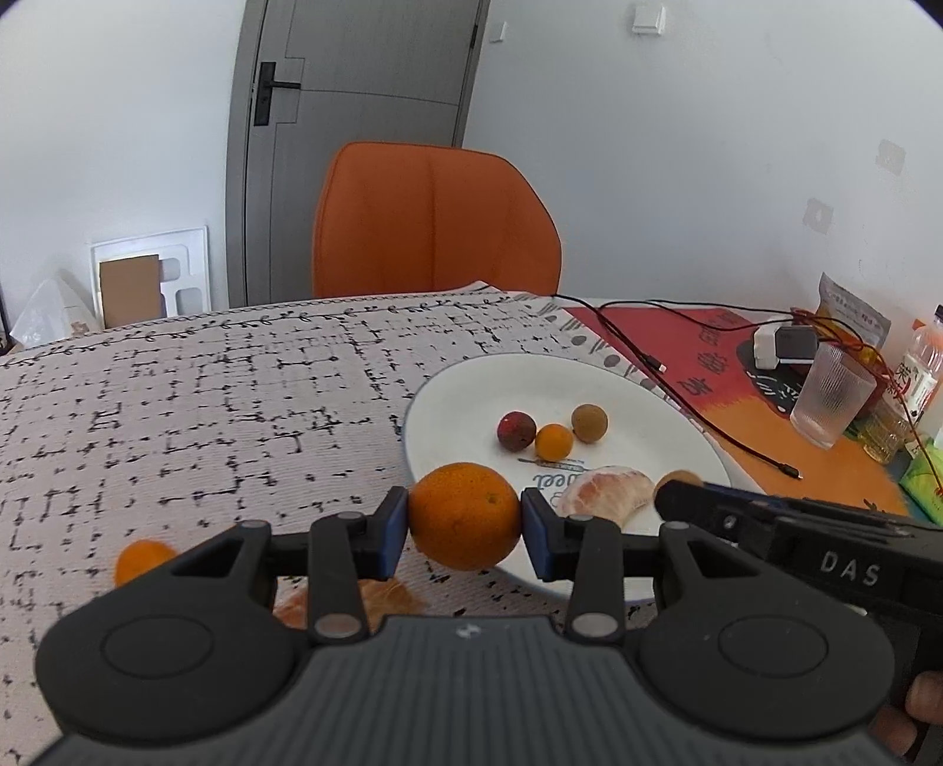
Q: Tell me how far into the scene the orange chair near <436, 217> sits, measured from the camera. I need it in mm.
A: 735 mm.
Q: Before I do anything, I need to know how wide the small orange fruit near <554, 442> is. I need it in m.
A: 0.025 m.
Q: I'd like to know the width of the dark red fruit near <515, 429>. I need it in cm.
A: 2.6 cm.
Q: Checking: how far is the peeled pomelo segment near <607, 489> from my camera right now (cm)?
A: 24.1 cm.
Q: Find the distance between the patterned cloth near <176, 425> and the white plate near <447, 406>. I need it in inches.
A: 7.2 in.
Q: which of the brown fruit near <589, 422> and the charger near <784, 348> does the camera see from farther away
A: The charger.
